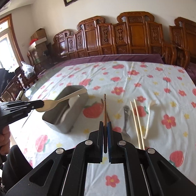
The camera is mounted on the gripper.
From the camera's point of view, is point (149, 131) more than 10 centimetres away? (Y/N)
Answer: Y.
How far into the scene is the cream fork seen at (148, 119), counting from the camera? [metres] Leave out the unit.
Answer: 0.254
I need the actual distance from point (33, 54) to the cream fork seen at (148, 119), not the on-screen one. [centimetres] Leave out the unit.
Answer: 231.6
